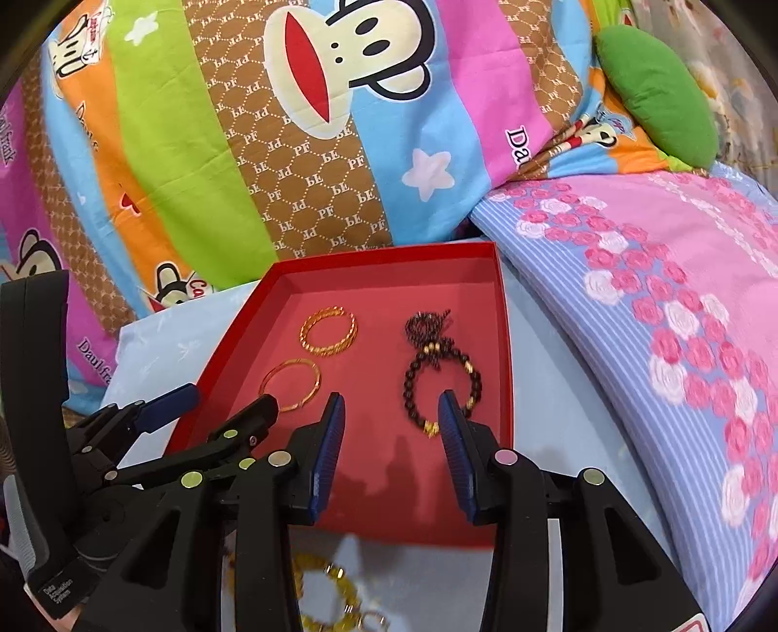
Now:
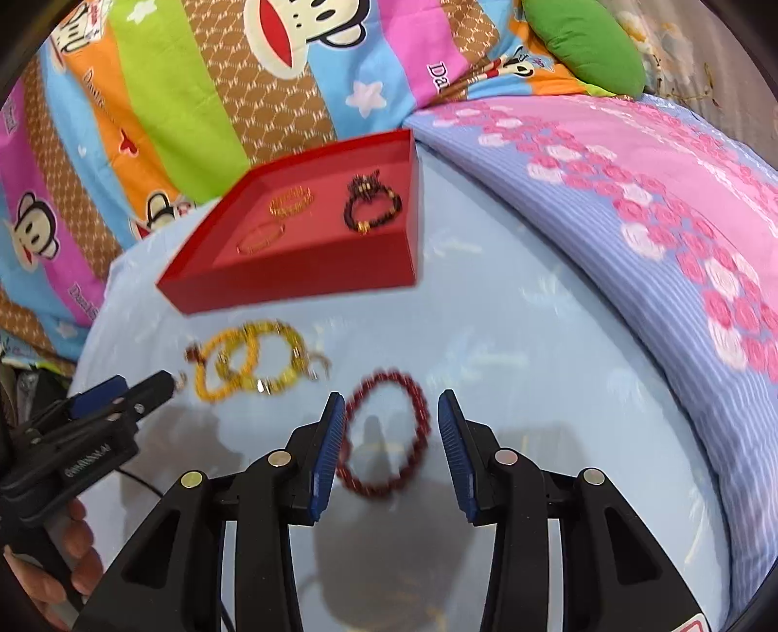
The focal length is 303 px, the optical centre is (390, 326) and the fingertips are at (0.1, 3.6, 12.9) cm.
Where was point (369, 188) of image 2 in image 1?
[438, 351]
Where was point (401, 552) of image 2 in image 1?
out of view
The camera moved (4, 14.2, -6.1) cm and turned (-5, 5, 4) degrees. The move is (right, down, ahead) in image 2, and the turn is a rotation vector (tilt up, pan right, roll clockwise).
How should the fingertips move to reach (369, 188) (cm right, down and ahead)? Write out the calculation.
In image 1: (438, 351)
Lens distortion: too large to triangulate
Depth ~ 29.6 cm
Right of the camera ~ -2.3 cm
Down from the camera ~ -14.6 cm
Offset = (right, down, depth) - fingertips = (-2.3, -14.6, 29.6) - (0.1, 3.6, 12.9) = (-2.4, -18.2, 16.7) cm
Between the fingers? no
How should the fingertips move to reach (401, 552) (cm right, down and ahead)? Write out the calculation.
In image 1: out of view, so can't triangulate
Depth ~ 11.2 cm
Right of the camera ~ 0.5 cm
Down from the camera ~ 10.5 cm
Offset = (right, down, depth) - fingertips = (0.5, 10.5, 11.2) - (0.1, 3.6, 12.9) = (0.4, 6.9, -1.7) cm
Between the fingers? no
